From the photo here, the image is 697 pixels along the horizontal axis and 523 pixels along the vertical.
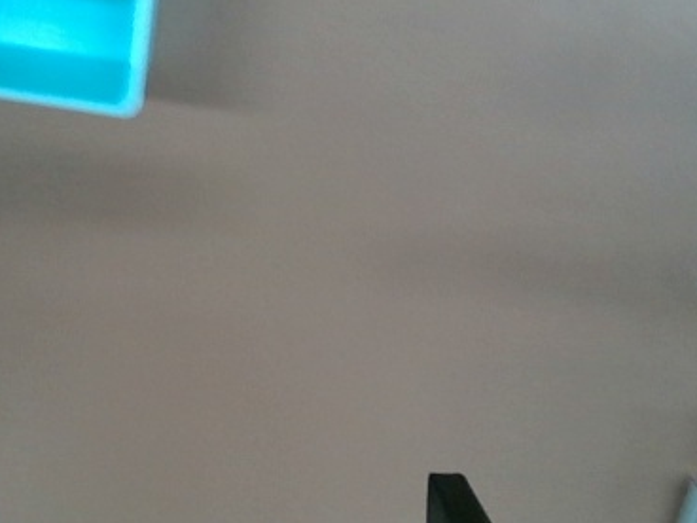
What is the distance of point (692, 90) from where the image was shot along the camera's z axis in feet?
1.295

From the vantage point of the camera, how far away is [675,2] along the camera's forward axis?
0.375 m

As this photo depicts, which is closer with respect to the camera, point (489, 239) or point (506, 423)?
point (489, 239)

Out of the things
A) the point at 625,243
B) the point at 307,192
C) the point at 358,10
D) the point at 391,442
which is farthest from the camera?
the point at 391,442

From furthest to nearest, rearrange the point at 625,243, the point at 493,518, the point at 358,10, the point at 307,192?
the point at 493,518
the point at 625,243
the point at 307,192
the point at 358,10

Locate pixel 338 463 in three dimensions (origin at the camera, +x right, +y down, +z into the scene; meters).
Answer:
(-0.008, 0.125, 0.468)

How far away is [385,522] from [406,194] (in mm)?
224

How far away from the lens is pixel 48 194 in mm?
376

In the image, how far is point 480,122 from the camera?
0.388 meters

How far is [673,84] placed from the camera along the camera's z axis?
39.2 cm

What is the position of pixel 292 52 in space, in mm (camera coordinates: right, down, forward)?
(-28, -105, 362)

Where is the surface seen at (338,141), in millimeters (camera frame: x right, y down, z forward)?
(-6, -63, 383)

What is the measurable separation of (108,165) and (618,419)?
340mm

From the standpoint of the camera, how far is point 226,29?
0.353 meters

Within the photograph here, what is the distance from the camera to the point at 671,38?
382mm

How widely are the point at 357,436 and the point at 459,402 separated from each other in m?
0.065

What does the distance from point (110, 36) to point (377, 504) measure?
1.078 ft

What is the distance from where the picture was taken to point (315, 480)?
0.471m

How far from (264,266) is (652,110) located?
0.220m

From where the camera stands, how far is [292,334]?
16.81 inches

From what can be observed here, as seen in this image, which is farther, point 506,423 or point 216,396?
point 506,423

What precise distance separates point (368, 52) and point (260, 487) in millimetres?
276
